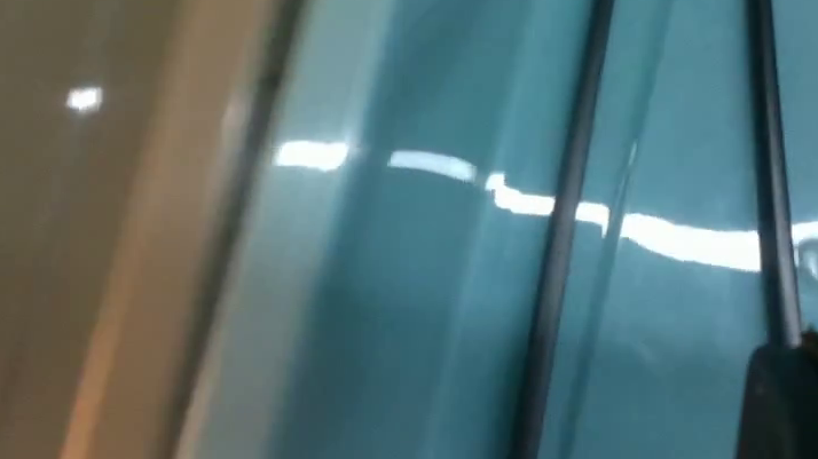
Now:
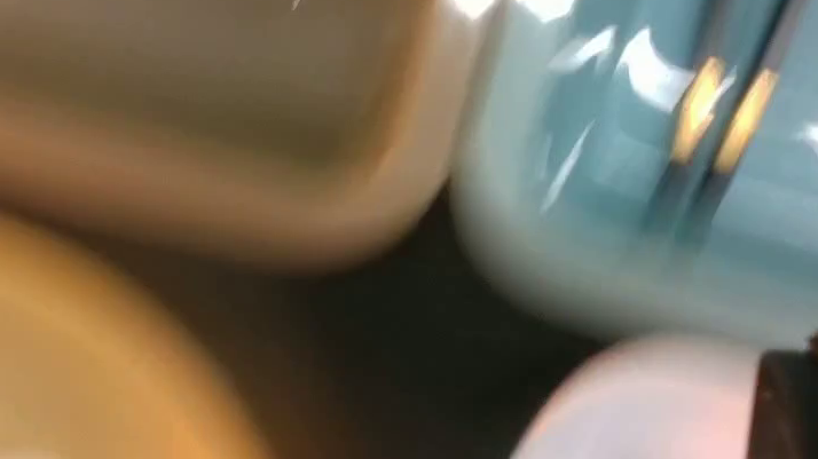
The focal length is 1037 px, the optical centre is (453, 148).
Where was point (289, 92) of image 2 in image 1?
out of view
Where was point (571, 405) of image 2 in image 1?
out of view
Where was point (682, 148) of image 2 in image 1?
out of view
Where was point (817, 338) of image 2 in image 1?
on the gripper
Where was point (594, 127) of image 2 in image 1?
out of view
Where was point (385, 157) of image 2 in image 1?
out of view
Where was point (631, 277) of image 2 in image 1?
out of view
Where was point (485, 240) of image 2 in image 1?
out of view
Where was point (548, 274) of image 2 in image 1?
out of view
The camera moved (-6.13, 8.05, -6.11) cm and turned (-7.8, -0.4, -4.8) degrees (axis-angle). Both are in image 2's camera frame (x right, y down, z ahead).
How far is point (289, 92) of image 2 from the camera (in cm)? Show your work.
Same point in image 1: out of view, so can't triangulate
Depth ~ 32.1 cm
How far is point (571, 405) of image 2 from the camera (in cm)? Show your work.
Same point in image 1: out of view, so can't triangulate
Depth ~ 30.8 cm
